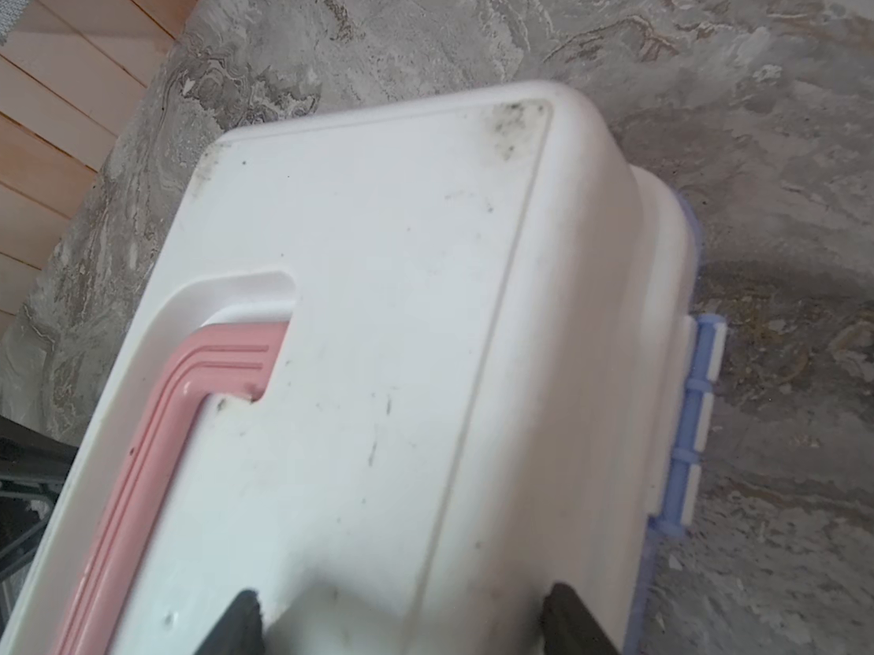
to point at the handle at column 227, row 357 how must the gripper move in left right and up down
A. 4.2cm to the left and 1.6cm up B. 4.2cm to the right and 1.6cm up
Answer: A.
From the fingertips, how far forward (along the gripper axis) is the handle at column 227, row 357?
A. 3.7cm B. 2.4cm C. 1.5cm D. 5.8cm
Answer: D.
